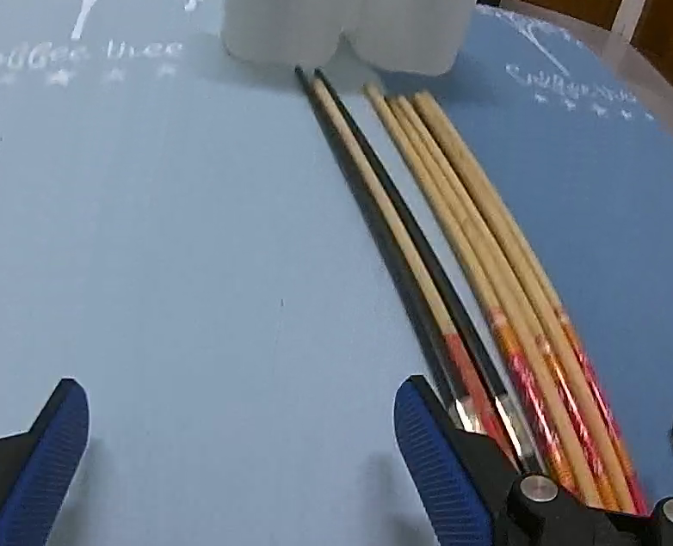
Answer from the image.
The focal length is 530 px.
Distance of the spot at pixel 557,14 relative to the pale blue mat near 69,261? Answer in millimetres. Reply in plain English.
They're about 2792 mm apart.
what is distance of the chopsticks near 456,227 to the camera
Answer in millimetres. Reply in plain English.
It's roughly 204 mm from the lens.
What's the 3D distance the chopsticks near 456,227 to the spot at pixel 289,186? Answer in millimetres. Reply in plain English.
Roughly 68 mm.
